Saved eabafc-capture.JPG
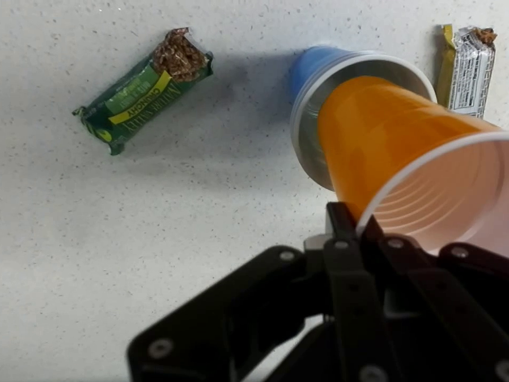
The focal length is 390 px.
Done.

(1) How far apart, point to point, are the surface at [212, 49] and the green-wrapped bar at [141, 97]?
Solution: Around 0.07 metres.
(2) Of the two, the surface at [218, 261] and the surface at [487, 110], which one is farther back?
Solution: The surface at [218, 261].
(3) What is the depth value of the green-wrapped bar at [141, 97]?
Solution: Around 0.33 metres.
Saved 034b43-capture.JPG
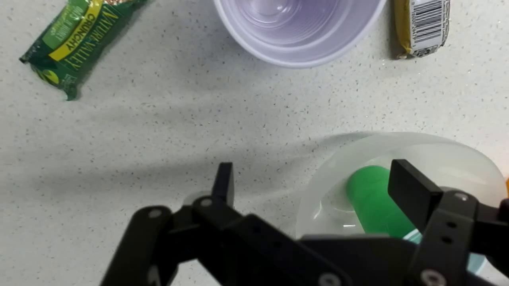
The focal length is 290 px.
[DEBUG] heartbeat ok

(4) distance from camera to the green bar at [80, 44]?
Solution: Around 0.24 metres.
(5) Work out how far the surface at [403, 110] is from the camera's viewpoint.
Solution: Around 0.31 metres.
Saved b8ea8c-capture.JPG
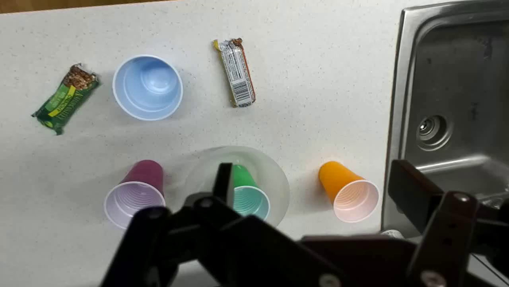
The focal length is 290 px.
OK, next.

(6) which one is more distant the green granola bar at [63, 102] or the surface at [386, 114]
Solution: The surface at [386, 114].
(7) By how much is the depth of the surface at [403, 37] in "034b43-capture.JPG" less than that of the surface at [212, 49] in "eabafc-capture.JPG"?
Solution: 0.07 metres.
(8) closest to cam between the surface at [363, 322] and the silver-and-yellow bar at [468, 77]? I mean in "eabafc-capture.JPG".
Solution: The surface at [363, 322].
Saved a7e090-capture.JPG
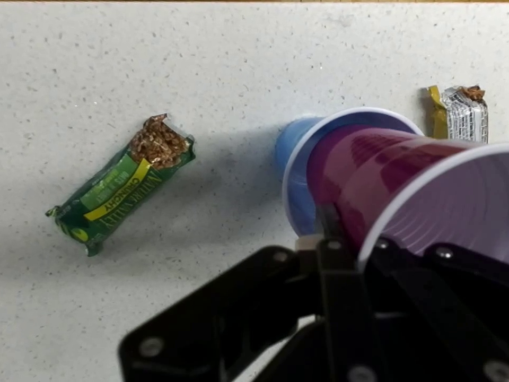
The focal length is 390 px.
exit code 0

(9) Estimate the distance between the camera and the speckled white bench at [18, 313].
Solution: Around 0.34 metres.
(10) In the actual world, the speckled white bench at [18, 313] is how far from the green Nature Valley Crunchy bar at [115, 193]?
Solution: Around 0.15 metres.
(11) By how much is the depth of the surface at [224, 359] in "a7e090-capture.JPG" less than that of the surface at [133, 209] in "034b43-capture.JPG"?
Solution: 0.23 metres.
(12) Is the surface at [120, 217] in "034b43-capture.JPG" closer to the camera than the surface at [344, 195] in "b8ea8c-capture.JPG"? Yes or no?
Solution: Yes.
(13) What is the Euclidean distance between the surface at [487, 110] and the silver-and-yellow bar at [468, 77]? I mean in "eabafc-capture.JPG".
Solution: Around 0.07 metres.
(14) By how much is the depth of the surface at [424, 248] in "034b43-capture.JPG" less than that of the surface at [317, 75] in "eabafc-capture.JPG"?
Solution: 0.15 metres.
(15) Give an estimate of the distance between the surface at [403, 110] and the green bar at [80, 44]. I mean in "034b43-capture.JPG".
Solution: Around 0.31 metres.
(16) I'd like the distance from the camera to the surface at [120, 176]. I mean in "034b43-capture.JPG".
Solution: Around 0.31 metres.
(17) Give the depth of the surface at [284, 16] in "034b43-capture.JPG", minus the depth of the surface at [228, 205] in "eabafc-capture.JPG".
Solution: -0.16 metres.
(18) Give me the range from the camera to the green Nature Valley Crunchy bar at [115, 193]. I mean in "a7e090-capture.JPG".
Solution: Around 0.30 metres.
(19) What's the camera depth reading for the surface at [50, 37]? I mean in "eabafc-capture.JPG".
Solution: Around 0.32 metres.
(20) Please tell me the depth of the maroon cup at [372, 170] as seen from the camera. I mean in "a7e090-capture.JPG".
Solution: Around 0.15 metres.
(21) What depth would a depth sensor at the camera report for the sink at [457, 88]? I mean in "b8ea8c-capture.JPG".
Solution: Around 0.75 metres.
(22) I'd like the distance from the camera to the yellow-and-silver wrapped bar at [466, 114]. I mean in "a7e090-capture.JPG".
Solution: Around 0.32 metres.
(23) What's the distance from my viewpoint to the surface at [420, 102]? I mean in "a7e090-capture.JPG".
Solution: Around 0.33 metres.
